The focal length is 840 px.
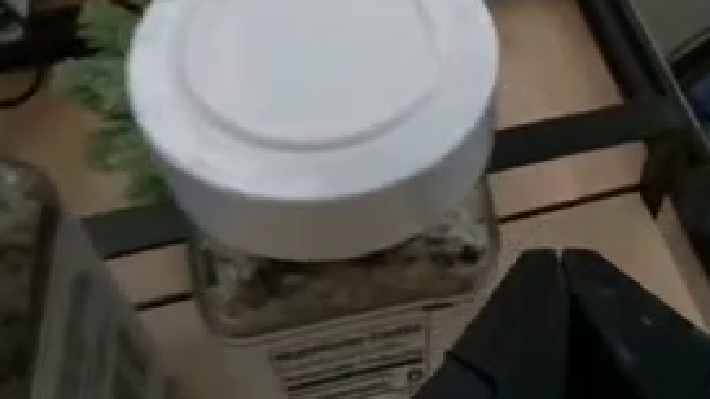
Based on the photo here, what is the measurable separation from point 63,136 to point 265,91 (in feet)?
1.122

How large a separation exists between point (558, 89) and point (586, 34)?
0.138 feet

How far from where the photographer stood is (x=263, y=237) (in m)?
0.102

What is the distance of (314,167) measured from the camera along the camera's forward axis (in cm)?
9.8

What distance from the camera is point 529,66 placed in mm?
416

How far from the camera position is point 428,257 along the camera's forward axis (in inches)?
4.38

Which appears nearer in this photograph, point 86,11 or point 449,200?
point 449,200

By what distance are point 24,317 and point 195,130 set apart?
0.035m

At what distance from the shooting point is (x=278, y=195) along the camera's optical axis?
9.7cm

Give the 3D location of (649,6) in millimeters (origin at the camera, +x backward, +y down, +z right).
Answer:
(-1499, -360, 548)

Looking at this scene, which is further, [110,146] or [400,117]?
[110,146]

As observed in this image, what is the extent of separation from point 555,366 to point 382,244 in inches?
1.46

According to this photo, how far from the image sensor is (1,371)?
111mm

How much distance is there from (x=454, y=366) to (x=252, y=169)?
0.120 ft

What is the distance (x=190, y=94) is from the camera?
0.103 m

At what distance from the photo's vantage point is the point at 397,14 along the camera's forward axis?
10.8 centimetres

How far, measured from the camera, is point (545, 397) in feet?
0.218

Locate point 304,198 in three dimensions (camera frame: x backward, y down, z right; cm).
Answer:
(-9.7, 0.0, -0.5)

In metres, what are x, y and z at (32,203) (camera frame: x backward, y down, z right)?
(-0.122, 0.000, -0.043)

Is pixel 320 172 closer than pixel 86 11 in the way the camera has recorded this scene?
Yes
